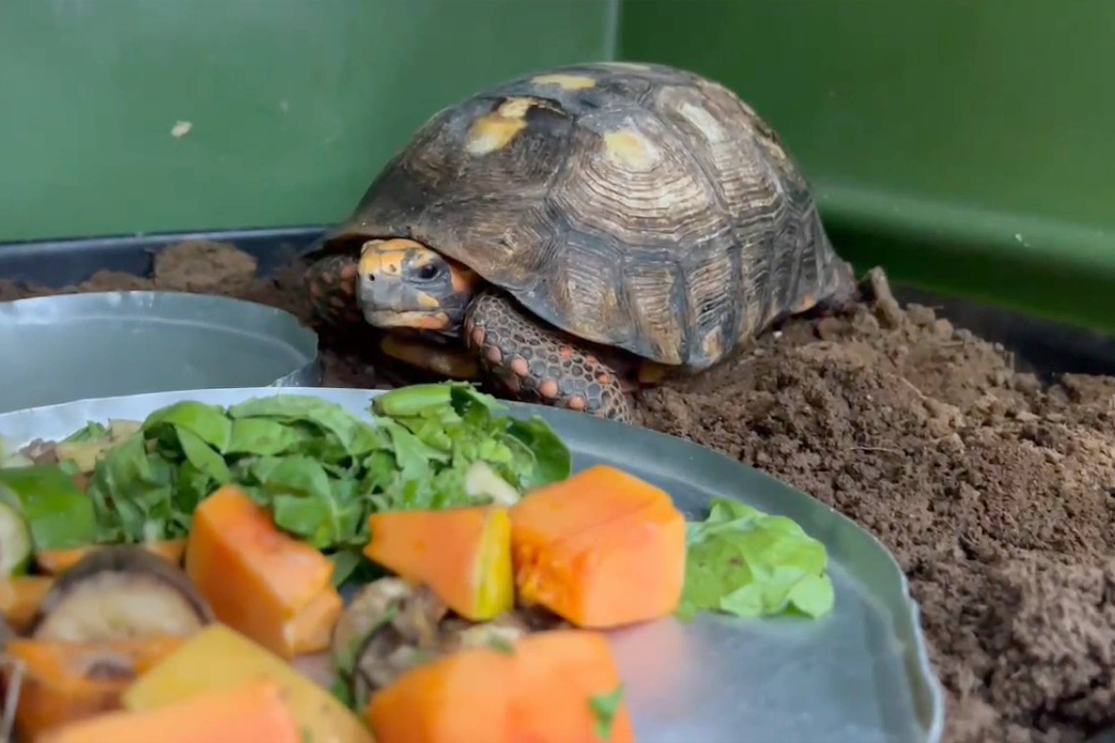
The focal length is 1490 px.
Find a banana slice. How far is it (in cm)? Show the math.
Location: (121, 599)
Edge pixels: (39, 606), (200, 595)
Size in the image = √((200 - 39)² + (606 - 595)²) = 161 px
Physical size ≈ 3.5 cm
Depth = focal length × physical size / size in the image = 1490 × 3.5 / 161 = 32.4 cm
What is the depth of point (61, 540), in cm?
36.1
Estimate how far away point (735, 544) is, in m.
0.379
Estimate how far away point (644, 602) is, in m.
0.361
